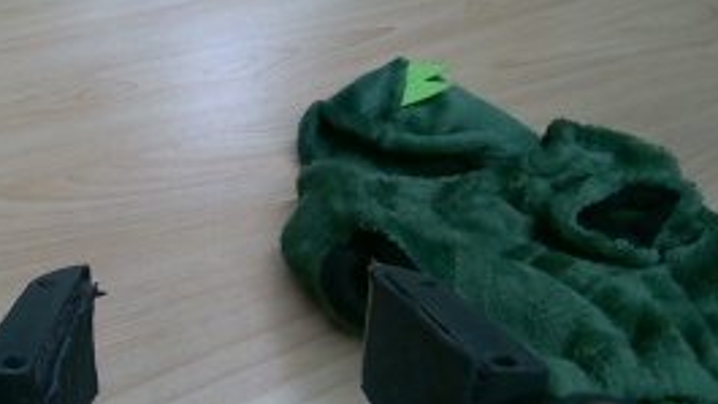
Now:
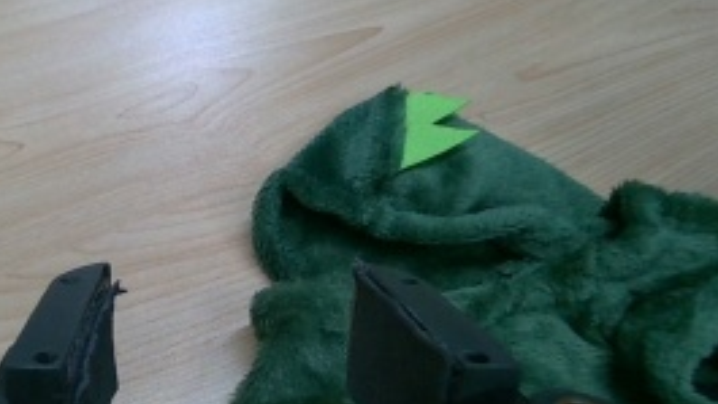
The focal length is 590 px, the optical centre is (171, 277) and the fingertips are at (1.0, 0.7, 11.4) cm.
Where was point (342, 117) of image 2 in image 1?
[362, 77]
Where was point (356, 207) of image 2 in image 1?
[369, 128]
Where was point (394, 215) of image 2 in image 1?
[394, 134]
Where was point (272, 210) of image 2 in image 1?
[311, 128]
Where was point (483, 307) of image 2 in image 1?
[451, 188]
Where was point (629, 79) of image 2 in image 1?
[580, 73]
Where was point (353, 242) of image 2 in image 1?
[366, 153]
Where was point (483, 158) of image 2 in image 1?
[458, 102]
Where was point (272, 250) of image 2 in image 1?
[311, 155]
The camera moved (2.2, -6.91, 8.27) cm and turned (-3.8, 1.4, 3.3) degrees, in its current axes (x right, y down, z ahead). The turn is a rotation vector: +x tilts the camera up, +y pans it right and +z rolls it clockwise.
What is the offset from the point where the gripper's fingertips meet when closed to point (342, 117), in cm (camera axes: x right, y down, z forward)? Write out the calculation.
Same point in image 1: (362, 77)
Lens distortion: small
Corrected for the turn = (362, 77) rotated by (3.8, -1.4, -3.3) degrees = (338, 23)
Shift in y = 23 − 117 = -94 px
Pixels from centre = 23 − 277 = -254 px
Depth = (focal length × move down − pixels from centre × move ahead) ÷ shift = (590 × (-6.91) − (-254) × 8.27) ÷ (-94) = (-4076.9 − (-2100.58)) ÷ (-94) = -1976.32 ÷ (-94) = 21.0 cm
Right of the camera = (x − centre x) × depth ÷ focal length = (342 − 171) × 21.0 ÷ 590 = 6.1 cm
Down from the camera = (y − centre y) × depth ÷ focal length = (117 − 277) × 21.0 ÷ 590 = -5.7 cm
Offset = (right, down, depth) − fingertips = (6.1, -5.7, 21.0) − (1.0, 0.7, 11.4) = (5.1, -6.4, 9.6) cm
Would closing now pinch that exact spot? no
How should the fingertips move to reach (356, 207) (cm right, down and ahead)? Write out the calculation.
Same point in image 1: (369, 128)
Lens distortion: small
Corrected for the turn = (369, 128) rotated by (3.8, -1.4, -3.3) degrees = (347, 76)
Shift in y = 76 − 207 = -131 px
Pixels from centre = 76 − 277 = -201 px
Depth = (focal length × move down − pixels from centre × move ahead) ÷ shift = (590 × (-6.91) − (-201) × 8.27) ÷ (-131) = (-4076.9 − (-1662.27)) ÷ (-131) = -2414.63 ÷ (-131) = 18.4 cm
Right of the camera = (x − centre x) × depth ÷ focal length = (356 − 171) × 18.4 ÷ 590 = 5.8 cm
Down from the camera = (y − centre y) × depth ÷ focal length = (207 − 277) × 18.4 ÷ 590 = -2.2 cm
Offset = (right, down, depth) − fingertips = (5.8, -2.2, 18.4) − (1.0, 0.7, 11.4) = (4.8, -2.9, 7.0) cm
Would closing now pinch that exact spot? no
